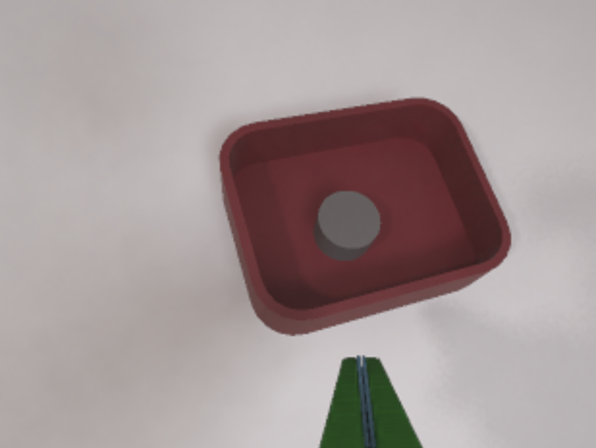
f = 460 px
The distance from the camera to the tray seen at (377, 163) exceeds that to the cylinder seen at (346, 224) by 0.045m.
Ranking pixel (195, 443) and pixel (216, 20) by depth, the farther comes out as pixel (216, 20).
The range from the camera to pixel (74, 194) is 0.275m.
The scene depth at pixel (0, 288) is 0.247m.
